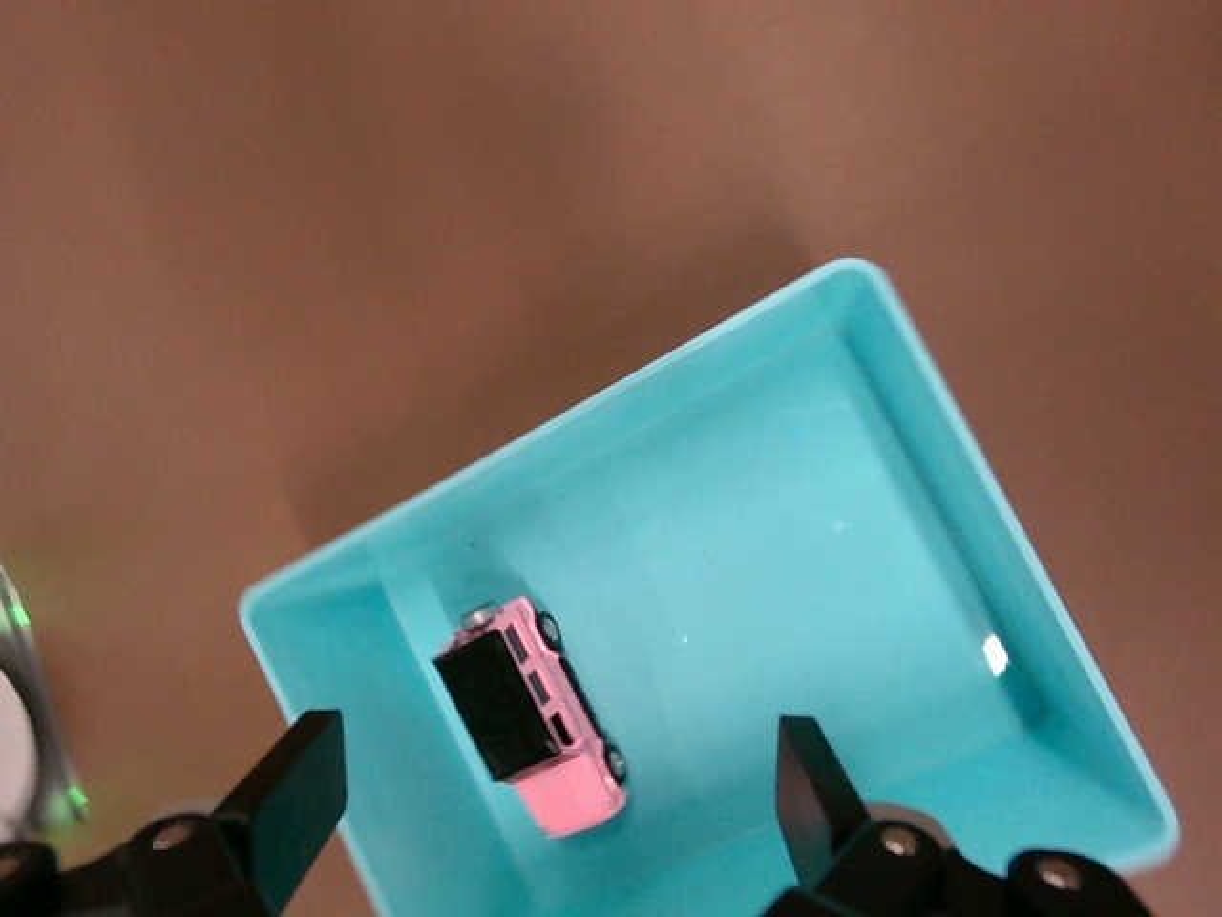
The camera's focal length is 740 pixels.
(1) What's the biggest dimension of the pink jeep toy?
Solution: 12.6 centimetres
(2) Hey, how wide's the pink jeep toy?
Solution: 6.0 centimetres
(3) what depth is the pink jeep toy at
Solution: 36.0 centimetres
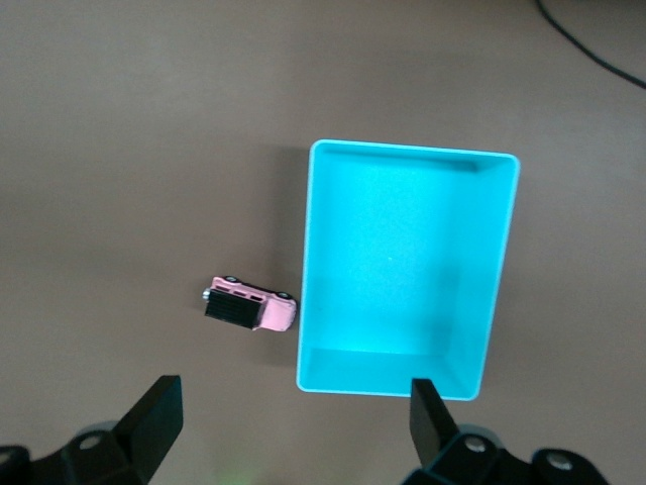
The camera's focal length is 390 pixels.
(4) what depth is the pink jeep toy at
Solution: 54.0 centimetres
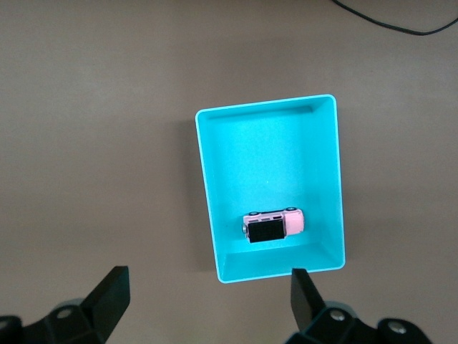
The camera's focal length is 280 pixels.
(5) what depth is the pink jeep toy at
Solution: 54.7 centimetres
